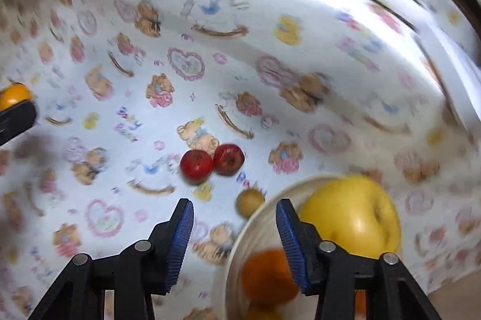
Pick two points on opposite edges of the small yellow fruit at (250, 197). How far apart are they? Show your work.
True span ~ 2.5 cm
Endpoints: (238, 212), (258, 190)
Span in the image = sqrt((258 - 238)**2 + (212 - 190)**2) = 30 px
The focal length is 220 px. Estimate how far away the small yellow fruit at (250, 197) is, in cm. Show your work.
Depth = focal length * true span / span in the image = 220 * 2.5 / 30 = 18.3 cm
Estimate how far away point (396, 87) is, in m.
0.105
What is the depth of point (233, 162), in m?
0.179
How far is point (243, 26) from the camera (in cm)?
11.9
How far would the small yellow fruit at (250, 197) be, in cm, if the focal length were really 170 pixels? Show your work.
Depth = focal length * true span / span in the image = 170 * 2.5 / 30 = 14.2 cm
